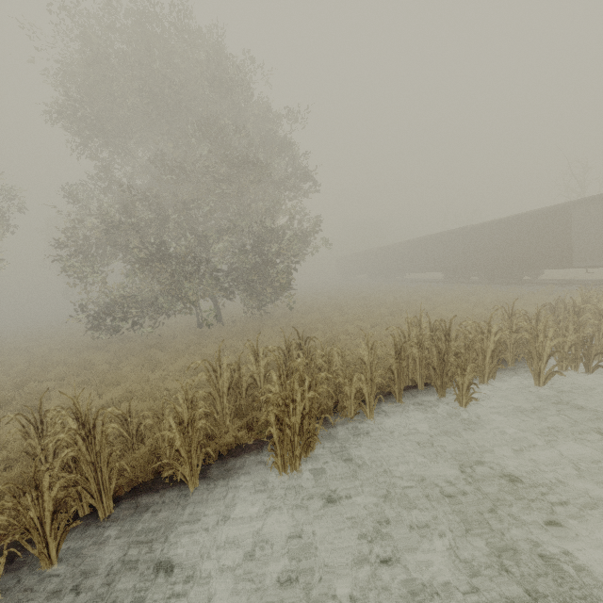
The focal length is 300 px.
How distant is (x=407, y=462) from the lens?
553 cm

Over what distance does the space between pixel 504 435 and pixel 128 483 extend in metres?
7.12

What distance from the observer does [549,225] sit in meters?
18.0

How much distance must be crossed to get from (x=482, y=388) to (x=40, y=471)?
29.8 ft

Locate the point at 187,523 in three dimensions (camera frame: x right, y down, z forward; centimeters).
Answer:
(-175, 339, 460)

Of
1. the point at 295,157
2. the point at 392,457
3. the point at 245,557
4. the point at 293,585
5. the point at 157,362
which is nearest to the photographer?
the point at 293,585

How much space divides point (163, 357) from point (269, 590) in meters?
11.3

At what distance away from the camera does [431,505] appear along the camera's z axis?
181 inches

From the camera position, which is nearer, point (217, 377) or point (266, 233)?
point (217, 377)

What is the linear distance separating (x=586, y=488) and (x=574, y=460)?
2.26 ft

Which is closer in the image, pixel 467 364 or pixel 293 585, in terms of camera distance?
pixel 293 585

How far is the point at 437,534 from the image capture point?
163 inches

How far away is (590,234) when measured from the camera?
19.0 metres

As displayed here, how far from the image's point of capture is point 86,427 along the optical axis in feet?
15.0

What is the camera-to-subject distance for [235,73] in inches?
566

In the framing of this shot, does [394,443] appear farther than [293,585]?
Yes

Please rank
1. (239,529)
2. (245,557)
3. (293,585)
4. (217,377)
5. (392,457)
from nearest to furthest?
(293,585) → (245,557) → (239,529) → (392,457) → (217,377)

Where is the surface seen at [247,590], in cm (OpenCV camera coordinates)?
(-65, 347, 363)

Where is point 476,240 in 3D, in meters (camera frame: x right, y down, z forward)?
(13.89, -4.83, 23.97)

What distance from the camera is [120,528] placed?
4.61 meters

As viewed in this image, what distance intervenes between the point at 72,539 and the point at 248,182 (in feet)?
48.1

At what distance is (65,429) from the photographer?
4.71m
